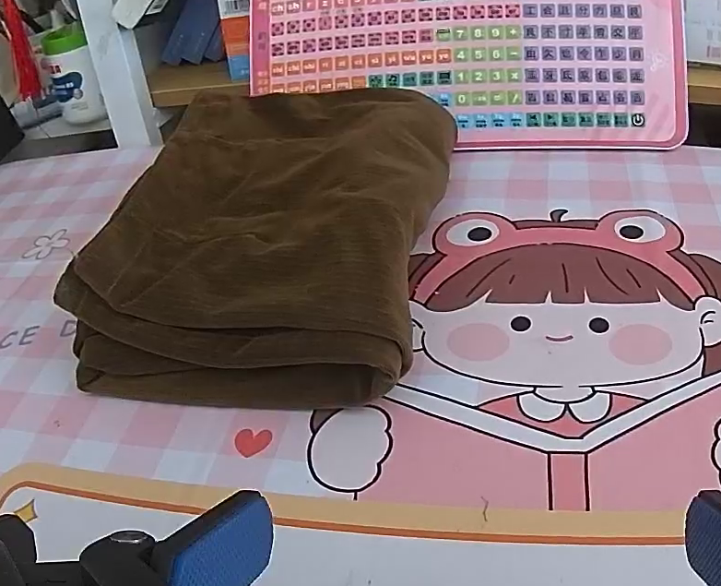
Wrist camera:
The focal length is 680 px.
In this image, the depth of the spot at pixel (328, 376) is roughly 30 centimeters.
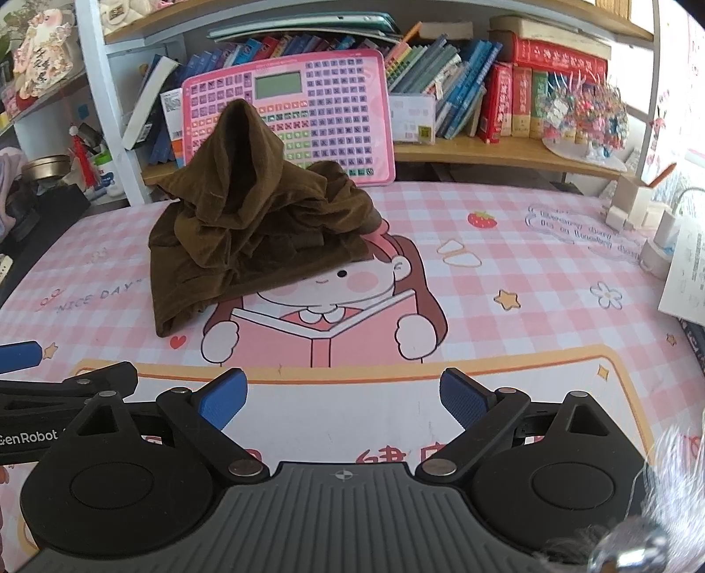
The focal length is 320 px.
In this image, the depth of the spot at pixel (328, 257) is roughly 32 centimeters.
